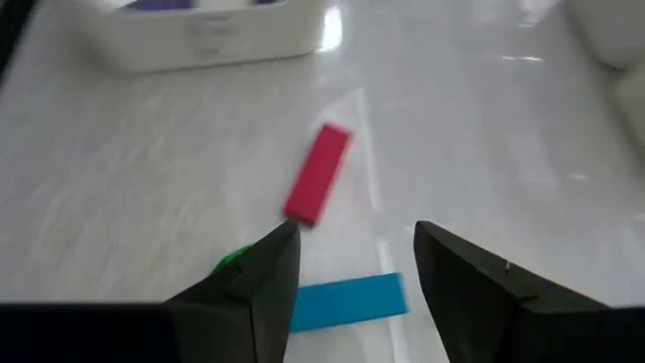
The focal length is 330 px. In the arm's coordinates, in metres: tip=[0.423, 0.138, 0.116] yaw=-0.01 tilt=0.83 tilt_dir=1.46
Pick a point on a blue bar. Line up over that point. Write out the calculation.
Blue bar: pixel (347, 300)
Where the gripper would land: (321, 285)
Error right in the image ≈ 0.016 m
Error up in the image ≈ -0.009 m
Image right, in the arm's axes = (cos(yaw), sin(yaw)) = (cos(-0.01), sin(-0.01)) = (1.000, -0.010)
Image up, in the arm's axes = (-sin(yaw), cos(yaw)) = (0.010, 1.000)
Move = error right · image right + error up · image up = 0.016 · (1.000, -0.010) + (-0.009) · (0.010, 1.000) = (0.016, -0.009) m
New position = tip + move = (0.423, 0.138) + (0.016, -0.009) = (0.439, 0.129) m
Length of the move = √(0.016² + (-0.009)²) = 0.018 m
Lined up to begin with (within 0.02 m)? 0.018 < 0.02, so yes
